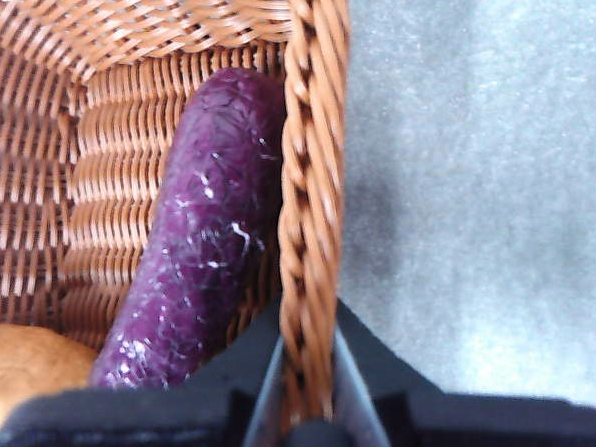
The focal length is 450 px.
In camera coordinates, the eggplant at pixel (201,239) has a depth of 122 mm.
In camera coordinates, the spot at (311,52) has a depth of 106 mm.
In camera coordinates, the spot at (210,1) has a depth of 169 mm.
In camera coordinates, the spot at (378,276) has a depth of 164 mm.
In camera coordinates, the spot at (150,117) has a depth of 202 mm.
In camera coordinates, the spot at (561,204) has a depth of 137 mm.
